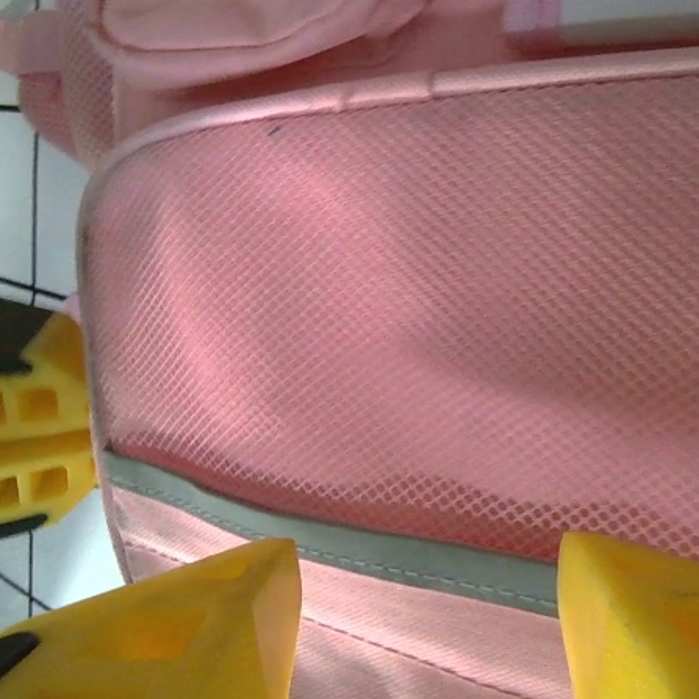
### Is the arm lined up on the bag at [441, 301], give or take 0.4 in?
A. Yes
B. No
B

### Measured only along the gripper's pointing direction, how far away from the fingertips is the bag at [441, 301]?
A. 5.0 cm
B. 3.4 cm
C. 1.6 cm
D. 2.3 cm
A

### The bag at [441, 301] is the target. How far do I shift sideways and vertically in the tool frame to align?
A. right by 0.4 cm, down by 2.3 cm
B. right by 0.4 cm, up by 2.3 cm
B

